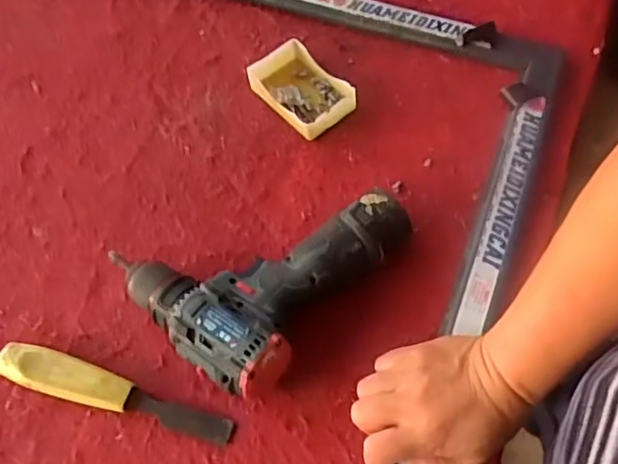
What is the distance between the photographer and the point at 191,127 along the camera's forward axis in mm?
613

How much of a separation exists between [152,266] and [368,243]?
0.176m

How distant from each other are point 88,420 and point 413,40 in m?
0.482

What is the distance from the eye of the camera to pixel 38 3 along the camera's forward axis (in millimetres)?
739

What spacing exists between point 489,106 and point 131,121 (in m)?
0.366

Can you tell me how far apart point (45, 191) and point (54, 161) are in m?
0.033

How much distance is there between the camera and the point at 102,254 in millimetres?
558

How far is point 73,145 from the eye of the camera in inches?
24.45

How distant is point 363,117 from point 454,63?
0.397 feet

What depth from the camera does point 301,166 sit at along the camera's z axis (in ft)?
1.921

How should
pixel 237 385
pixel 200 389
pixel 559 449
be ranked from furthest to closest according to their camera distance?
pixel 200 389 → pixel 237 385 → pixel 559 449

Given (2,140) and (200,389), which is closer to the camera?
(200,389)

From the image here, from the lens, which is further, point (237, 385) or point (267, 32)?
point (267, 32)

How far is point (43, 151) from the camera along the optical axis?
625 millimetres

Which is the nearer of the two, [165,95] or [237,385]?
[237,385]

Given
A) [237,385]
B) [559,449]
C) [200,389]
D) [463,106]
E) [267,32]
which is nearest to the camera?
[559,449]

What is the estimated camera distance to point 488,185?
54.5 centimetres

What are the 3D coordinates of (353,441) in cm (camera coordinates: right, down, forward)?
(3.4, 15.8, 45.0)

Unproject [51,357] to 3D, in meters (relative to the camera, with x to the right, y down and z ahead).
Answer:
(-0.201, 0.100, 0.493)

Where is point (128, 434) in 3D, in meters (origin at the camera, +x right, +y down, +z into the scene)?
(-0.139, 0.156, 0.475)

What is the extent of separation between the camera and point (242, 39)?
672 millimetres

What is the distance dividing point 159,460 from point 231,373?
9.4 cm

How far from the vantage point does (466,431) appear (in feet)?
1.330
